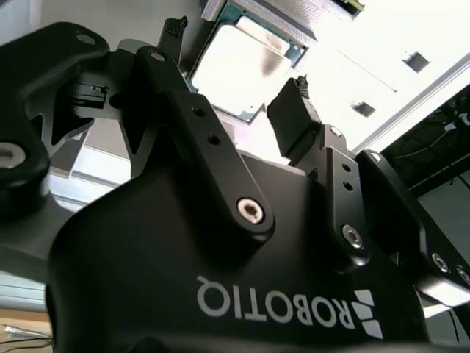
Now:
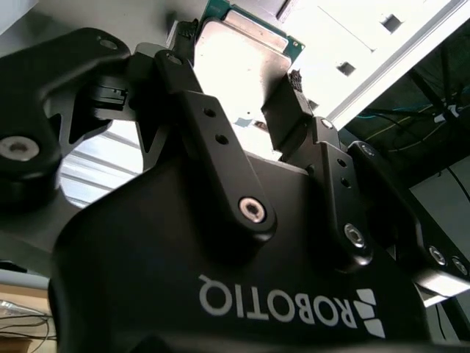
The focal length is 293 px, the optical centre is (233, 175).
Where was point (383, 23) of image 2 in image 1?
[407, 62]
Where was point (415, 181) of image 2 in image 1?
[425, 189]
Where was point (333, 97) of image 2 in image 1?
[350, 137]
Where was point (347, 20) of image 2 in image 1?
[367, 60]
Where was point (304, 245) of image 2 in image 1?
on the gripper
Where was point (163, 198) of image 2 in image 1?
on the gripper
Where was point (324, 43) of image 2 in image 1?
[341, 83]
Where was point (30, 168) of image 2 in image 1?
on the gripper
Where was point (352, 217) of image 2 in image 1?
on the gripper
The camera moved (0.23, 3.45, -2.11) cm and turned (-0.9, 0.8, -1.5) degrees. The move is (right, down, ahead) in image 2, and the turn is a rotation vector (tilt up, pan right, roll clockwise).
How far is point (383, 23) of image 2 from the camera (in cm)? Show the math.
Same point in image 1: (407, 62)
Lens distortion: small
Without the rotation = (407, 62) rotated by (0.9, -0.8, 1.5) degrees = (405, 62)
Shift in y = 62 - 23 = 39 px
Pixels from centre = 62 - 175 = -113 px
Depth = (focal length · move down - pixels from centre · move ahead) / shift = (293 · 3.45 - (-113) · (-2.11)) / 39 = (1010.85 - 238.43) / 39 = 772.42 / 39 = 19.8 cm
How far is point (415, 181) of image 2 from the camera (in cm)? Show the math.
Same point in image 1: (425, 189)
Lens distortion: small
Without the rotation = (425, 189) rotated by (0.9, -0.8, 1.5) degrees = (419, 189)
Shift in y = 189 - 181 = 8 px, too small to triangulate
Depth ≈ 126.6 cm
